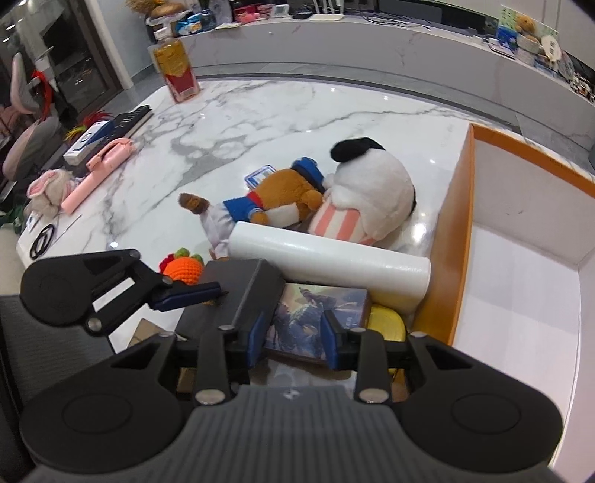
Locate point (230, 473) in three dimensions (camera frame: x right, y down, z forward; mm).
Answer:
(-12, 37, 34)

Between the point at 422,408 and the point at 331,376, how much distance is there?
17.8 cm

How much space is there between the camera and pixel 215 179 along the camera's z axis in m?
0.40

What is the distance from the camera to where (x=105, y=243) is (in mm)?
348

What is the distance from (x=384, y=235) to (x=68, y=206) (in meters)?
0.58

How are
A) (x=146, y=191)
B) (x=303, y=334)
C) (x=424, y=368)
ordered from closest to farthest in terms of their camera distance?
(x=424, y=368) → (x=303, y=334) → (x=146, y=191)

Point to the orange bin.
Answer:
(451,237)

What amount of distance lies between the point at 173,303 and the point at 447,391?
165mm

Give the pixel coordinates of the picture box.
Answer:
(317, 314)

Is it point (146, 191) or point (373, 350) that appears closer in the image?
point (373, 350)

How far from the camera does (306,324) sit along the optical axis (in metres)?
0.20

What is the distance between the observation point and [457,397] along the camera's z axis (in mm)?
52

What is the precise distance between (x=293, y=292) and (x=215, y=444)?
17.8cm

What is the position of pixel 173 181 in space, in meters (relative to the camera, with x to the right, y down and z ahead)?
(-0.210, -0.122, 0.406)

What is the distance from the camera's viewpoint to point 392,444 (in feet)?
0.13

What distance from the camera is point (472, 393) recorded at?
0.05 m

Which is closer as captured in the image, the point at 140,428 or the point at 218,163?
the point at 140,428

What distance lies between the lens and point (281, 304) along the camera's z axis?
21.6 centimetres

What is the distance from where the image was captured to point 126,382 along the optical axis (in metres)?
0.06
